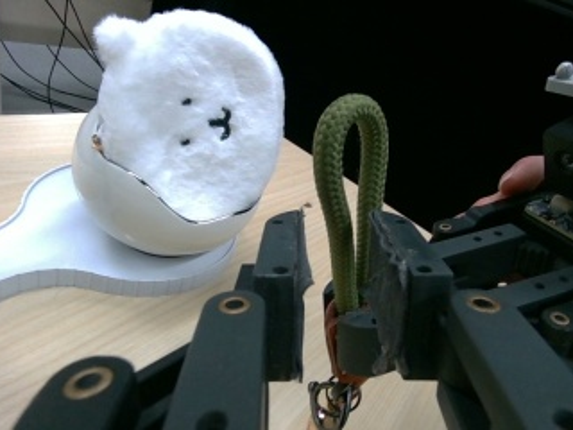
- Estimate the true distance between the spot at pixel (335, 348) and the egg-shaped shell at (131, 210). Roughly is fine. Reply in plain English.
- Best guess: 17 cm.
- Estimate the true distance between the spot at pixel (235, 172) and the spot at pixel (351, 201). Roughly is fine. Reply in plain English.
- Best guess: 25 cm.
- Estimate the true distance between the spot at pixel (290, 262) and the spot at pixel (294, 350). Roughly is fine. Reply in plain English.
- Best guess: 2 cm.
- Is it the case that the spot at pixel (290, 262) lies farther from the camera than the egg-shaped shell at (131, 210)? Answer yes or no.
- no
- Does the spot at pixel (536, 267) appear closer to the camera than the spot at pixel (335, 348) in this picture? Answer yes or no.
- no
